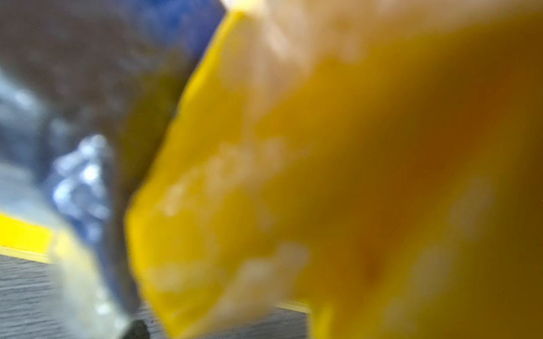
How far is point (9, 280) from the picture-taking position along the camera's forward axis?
0.175m

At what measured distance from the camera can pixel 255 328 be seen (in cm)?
16.4

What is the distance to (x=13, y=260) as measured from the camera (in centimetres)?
18.2

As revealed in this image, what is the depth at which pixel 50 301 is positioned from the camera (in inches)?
6.63

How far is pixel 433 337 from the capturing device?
4.2 cm
